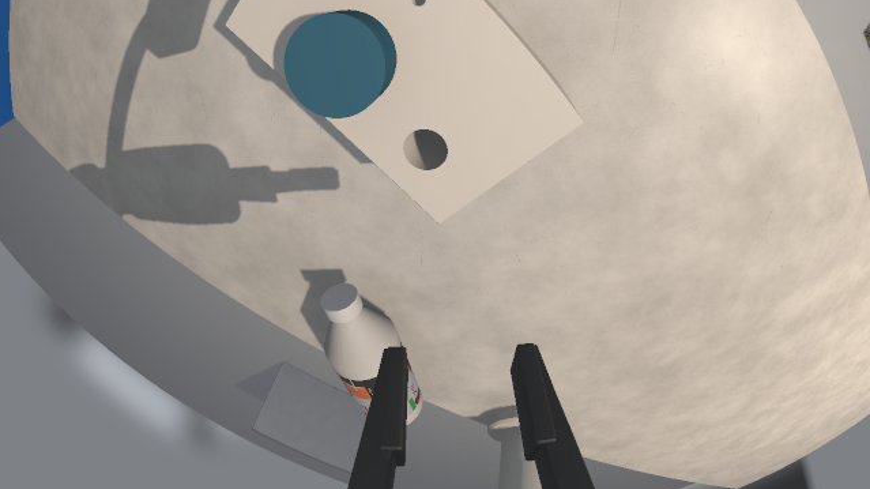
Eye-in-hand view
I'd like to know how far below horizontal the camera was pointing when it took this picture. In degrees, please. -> 50
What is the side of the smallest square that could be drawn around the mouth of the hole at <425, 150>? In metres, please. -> 0.018
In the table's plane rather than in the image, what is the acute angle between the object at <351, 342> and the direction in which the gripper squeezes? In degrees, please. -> 80
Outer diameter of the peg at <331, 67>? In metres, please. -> 0.039
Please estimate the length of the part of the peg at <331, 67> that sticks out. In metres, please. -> 0.015
